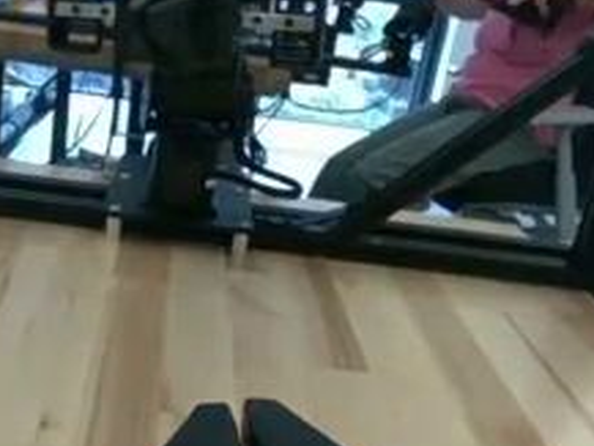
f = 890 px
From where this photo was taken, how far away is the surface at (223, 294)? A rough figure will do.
26 inches.

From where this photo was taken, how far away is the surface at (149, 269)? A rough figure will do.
27 inches.

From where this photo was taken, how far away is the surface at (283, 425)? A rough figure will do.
4 inches.

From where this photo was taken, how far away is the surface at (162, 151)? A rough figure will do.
29 inches.

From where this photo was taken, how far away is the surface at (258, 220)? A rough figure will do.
30 inches.

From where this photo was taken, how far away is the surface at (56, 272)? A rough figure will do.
25 inches.

